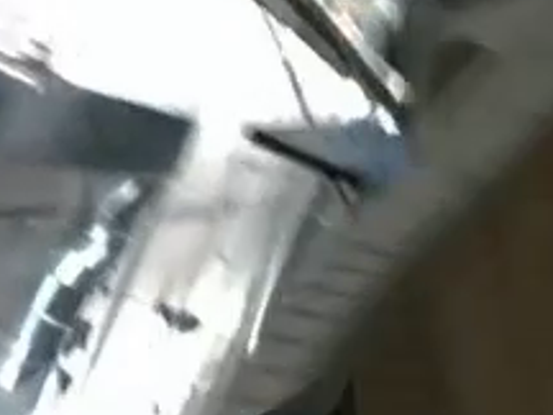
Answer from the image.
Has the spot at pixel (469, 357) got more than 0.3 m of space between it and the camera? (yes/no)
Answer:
No
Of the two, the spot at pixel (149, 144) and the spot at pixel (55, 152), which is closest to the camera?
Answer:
The spot at pixel (55, 152)
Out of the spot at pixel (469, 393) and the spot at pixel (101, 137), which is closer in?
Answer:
The spot at pixel (469, 393)
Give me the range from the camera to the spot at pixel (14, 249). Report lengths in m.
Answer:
4.13 m
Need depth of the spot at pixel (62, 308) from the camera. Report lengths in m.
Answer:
4.16 m
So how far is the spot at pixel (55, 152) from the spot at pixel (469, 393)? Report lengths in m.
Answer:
3.38 m
